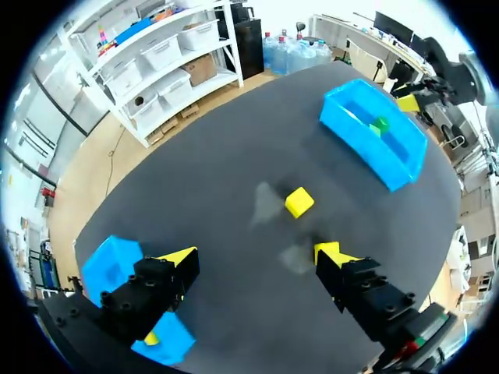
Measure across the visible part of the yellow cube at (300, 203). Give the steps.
Physical size ≈ 3.2 cm
Edges: (291, 193), (306, 210)
Apparent size = √((306 - 291)² + (210 - 193)²) = 23 px
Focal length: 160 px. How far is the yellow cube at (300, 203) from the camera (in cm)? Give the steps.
Depth = focal length · physical size / apparent size = 160 · 3.2 / 23 = 22.3 cm
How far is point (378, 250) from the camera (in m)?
0.22
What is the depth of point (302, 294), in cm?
20.7
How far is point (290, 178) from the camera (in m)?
0.28
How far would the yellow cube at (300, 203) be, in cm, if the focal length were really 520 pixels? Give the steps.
Depth = focal length · physical size / apparent size = 520 · 3.2 / 23 = 72.3 cm
